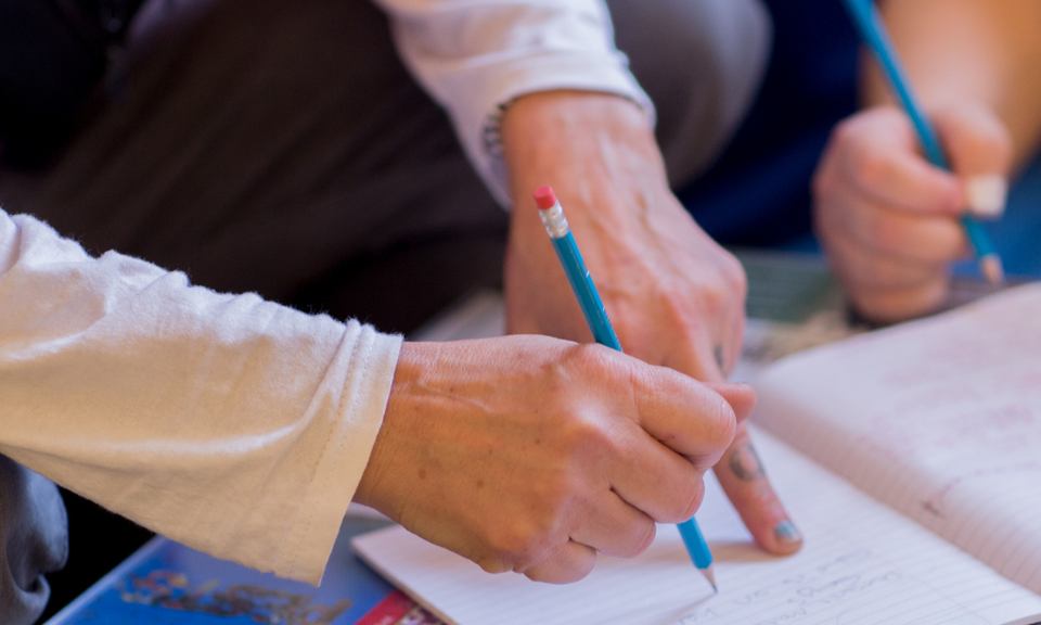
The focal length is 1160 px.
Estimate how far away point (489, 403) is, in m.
0.427
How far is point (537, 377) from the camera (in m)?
0.428
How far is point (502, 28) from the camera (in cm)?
63.7
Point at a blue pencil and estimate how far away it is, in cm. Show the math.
Pixel: (606, 336)
Edge pixels: (541, 187), (717, 590)
Size in pixels = √((717 − 541)² + (590 − 187)²) = 440 px
Actual size ≈ 16.5 cm
Distance = focal length × actual size / size in pixels = 1160 × 16.5 / 440 = 43.5 cm
